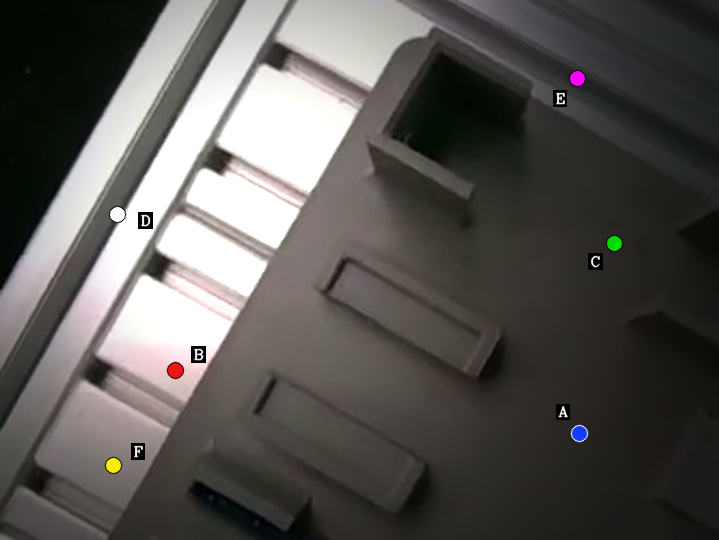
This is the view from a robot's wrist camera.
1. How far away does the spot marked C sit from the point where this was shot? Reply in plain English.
The spot marked C appears at a camera distance of 26.5 cm.
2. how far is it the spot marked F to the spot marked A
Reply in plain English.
From the spot marked F to the spot marked A it is 15.0 cm.
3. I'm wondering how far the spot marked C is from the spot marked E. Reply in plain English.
The spot marked C lies at a distance from the spot marked E of about 5.7 cm.
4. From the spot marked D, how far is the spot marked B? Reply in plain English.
Straight-line distance, the spot marked D to the spot marked B: 5.6 cm.
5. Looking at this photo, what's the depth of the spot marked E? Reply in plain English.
From the lens, the spot marked E is about 28.1 cm away.
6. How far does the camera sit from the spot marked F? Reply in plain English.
The distance between the lens and the spot marked F is 28.1 cm.
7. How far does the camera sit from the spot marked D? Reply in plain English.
Measured from the camera, the spot marked D is 29.5 cm away.
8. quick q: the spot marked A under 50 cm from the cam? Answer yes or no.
yes
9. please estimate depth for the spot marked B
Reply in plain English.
The camera sees the spot marked B at a depth of 28.2 cm.
